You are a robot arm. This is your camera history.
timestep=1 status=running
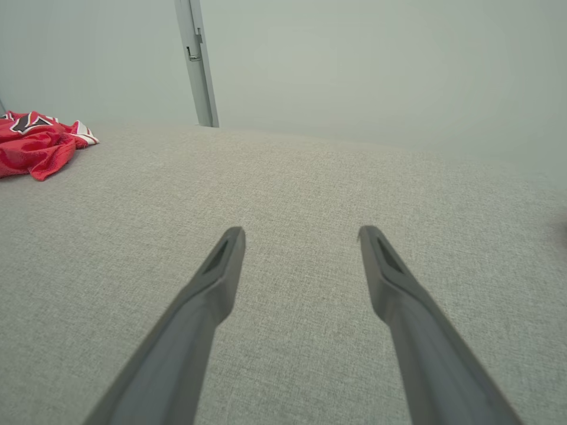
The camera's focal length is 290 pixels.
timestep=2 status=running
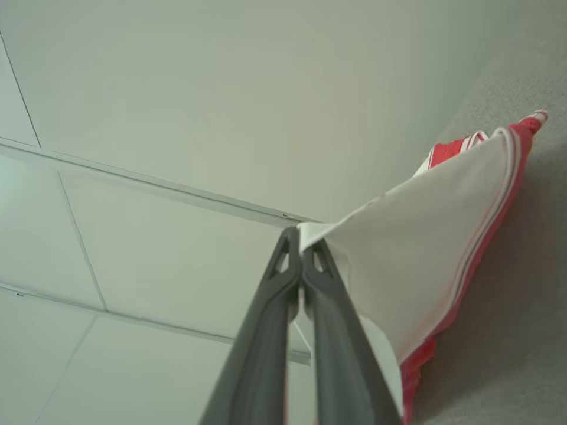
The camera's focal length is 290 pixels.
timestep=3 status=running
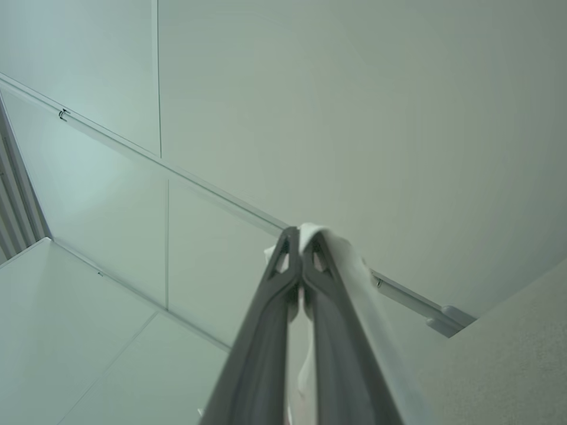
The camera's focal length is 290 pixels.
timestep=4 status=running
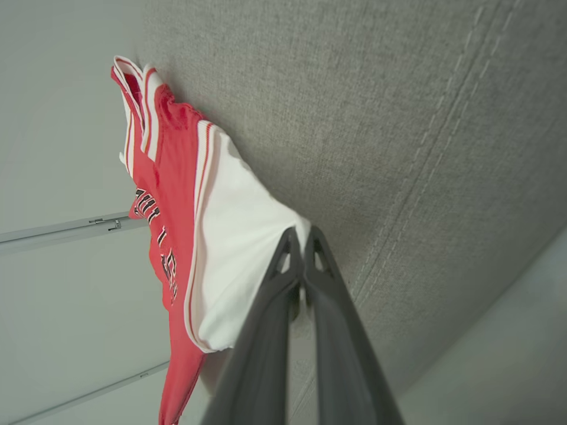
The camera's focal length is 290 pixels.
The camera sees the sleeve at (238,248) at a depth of 14.9 cm.
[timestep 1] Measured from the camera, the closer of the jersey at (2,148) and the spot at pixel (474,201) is the spot at pixel (474,201).
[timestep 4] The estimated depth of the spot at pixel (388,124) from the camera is 10.4 cm.
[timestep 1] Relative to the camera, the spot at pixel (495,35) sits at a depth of 51.2 cm.
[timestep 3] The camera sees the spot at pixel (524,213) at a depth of 56.6 cm.
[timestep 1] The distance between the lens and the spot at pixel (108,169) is 36.0 cm.
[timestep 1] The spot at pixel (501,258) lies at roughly 22.2 cm from the camera.
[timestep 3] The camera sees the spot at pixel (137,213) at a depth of 105.0 cm.
